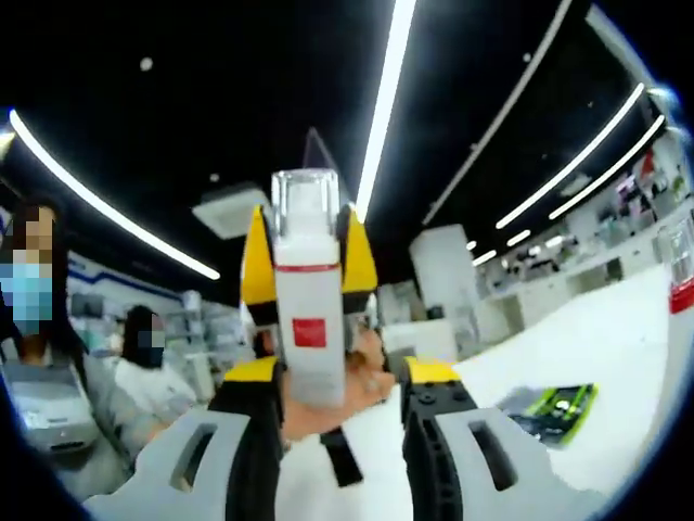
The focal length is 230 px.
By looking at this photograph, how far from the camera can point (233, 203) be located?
2.447 meters

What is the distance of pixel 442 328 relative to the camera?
6.015 ft

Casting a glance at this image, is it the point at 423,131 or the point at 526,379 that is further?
the point at 423,131

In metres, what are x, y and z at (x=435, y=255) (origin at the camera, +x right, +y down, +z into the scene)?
(1.811, -0.107, 4.350)

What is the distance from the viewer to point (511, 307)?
2422mm

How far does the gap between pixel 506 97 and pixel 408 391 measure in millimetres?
3113

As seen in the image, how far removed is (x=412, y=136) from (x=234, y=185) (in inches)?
88.70

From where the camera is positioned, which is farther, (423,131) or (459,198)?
(459,198)

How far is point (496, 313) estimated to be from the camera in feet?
8.934

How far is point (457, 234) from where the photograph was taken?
4.232 meters

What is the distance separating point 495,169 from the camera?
3038 mm

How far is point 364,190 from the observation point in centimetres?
291.3

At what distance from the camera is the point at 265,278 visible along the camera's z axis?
10.5 cm

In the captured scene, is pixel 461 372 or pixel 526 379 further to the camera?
pixel 461 372

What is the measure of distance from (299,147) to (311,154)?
179.6 centimetres

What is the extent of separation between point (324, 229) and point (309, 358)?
61 mm

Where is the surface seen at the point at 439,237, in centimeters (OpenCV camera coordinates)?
(193.4, -48.4, 439.2)
